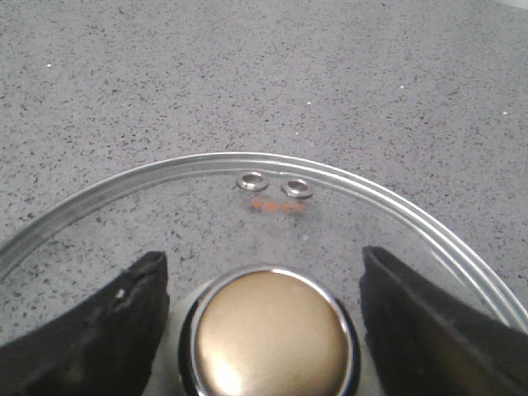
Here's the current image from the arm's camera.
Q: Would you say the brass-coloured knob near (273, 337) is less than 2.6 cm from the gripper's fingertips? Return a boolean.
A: True
